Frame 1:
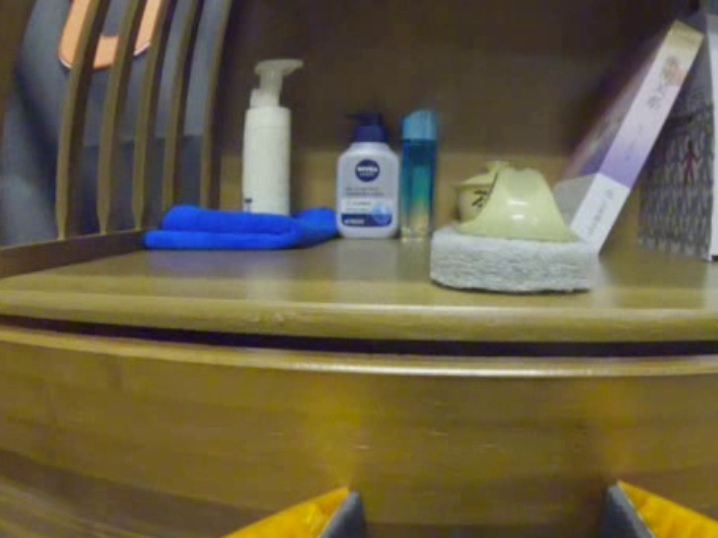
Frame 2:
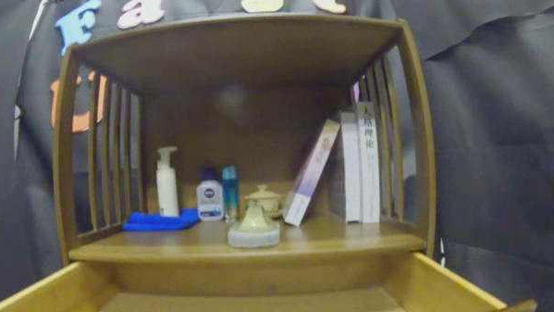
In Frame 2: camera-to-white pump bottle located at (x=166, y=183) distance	64.8 centimetres
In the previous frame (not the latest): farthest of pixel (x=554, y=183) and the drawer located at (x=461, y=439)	pixel (x=554, y=183)
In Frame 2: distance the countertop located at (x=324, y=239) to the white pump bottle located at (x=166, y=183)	39.1 centimetres
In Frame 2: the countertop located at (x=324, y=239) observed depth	43.6 centimetres
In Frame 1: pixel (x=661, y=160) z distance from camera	43.3 centimetres
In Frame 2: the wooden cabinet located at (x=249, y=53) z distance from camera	55.7 centimetres
